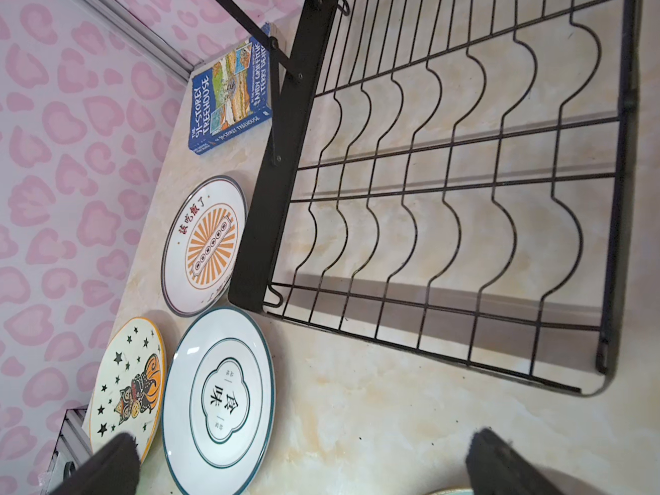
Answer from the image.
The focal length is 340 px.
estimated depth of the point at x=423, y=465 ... 25.5cm
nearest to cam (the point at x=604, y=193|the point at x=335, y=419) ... the point at x=604, y=193
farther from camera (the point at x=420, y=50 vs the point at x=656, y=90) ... the point at x=420, y=50
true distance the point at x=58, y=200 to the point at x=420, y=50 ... 66.6cm
